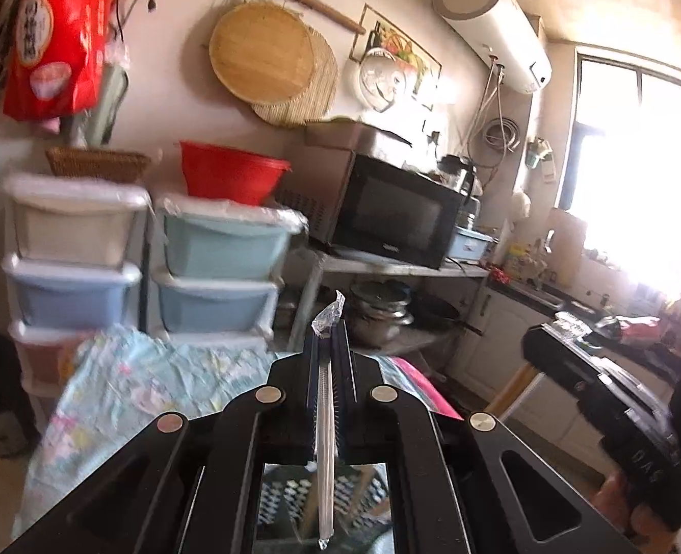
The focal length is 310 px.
Input: Say the depth of the point at (562, 403). No need to be exact. Don't use digits.
Output: Fifty inches.
Input: Distance of the point at (262, 439) from the lens? No need to be exact. Don't use digits.
Output: Three inches.
Input: In this picture, how far from the camera is the point at (430, 261)? No need to be exact. Don't use digits.
Output: Thirty-seven inches.
Input: Need the farther of the point at (226, 46) and the point at (531, 103) from the camera.
Output: The point at (531, 103).
Input: The point at (562, 403) to the point at (421, 124), how far? No need to be exact. Don't use digits.
Output: Sixty-four inches.
Input: Between the point at (421, 124) and the point at (372, 232), which is at greater depth?
Output: The point at (421, 124).
Input: What's the as-the-crow-flies distance from the point at (226, 46) to the point at (372, 232)? No need to be exact. Don't use digits.
Output: Twenty-eight inches.
